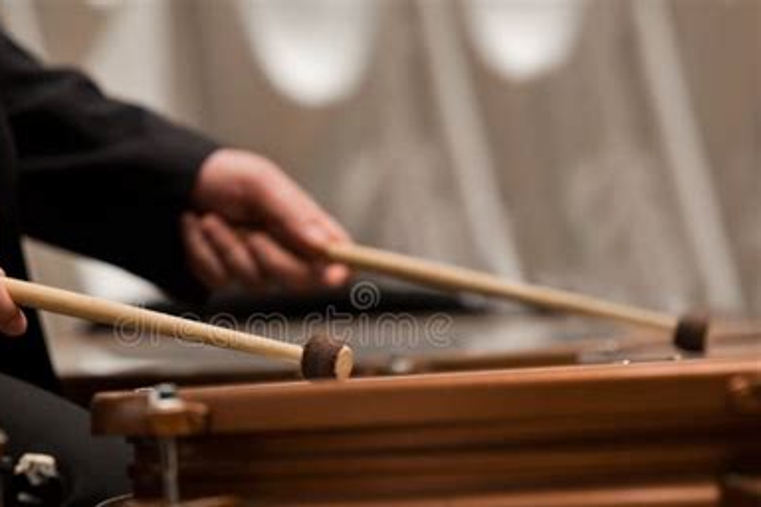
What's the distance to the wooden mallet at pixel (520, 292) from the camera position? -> Around 64.6 in.
